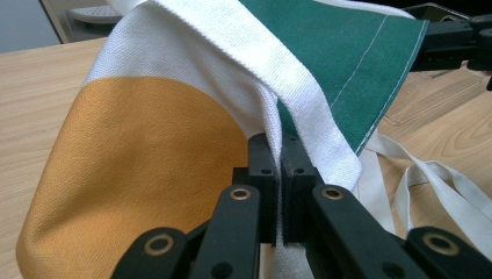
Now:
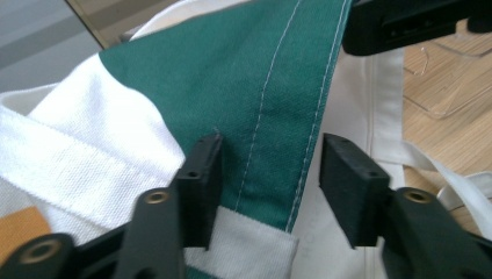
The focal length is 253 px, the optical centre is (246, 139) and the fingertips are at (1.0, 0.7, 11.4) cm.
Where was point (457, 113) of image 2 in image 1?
[407, 122]
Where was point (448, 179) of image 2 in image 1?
[416, 162]
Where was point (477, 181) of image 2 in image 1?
[430, 167]
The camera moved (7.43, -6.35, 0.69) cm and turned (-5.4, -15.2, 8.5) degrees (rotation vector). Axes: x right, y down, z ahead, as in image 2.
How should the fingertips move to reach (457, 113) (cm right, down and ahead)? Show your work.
Match in image 1: (407, 122)
Lens distortion: small
Without the rotation = (407, 122) rotated by (5.4, 15.2, -8.5) degrees = (520, 54)
Shift in x = 520 - 457 = 63 px
Pixels from centre = 520 - 246 = 274 px
Depth = (focal length * move right - pixels from centre * move ahead) / shift = (253 * 7.43 - 274 * 0.69) / 63 = (1879.79 - 189.06) / 63 = 1690.73 / 63 = 26.8 cm
Right of the camera: about 22.7 cm
Down from the camera: about -2.8 cm
Offset = (right, down, depth) - fingertips = (22.7, -2.8, 26.8) - (1.0, 0.7, 11.4) = (21.7, -3.5, 15.4) cm
Is that point where the fingertips would close? no
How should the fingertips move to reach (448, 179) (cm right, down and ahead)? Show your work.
Match in image 1: (416, 162)
Lens distortion: small
Without the rotation = (416, 162) rotated by (5.4, 15.2, -8.5) degrees = (538, 103)
Shift in x = 538 - 448 = 90 px
Pixels from centre = 538 - 246 = 292 px
Depth = (focal length * move right - pixels from centre * move ahead) / shift = (253 * 7.43 - 292 * 0.69) / 90 = (1879.79 - 201.48) / 90 = 1678.31 / 90 = 18.6 cm
Right of the camera: about 15.0 cm
Down from the camera: about 3.0 cm
Offset = (right, down, depth) - fingertips = (15.0, 3.0, 18.6) - (1.0, 0.7, 11.4) = (14.0, 2.3, 7.2) cm
Is that point where the fingertips would close? no
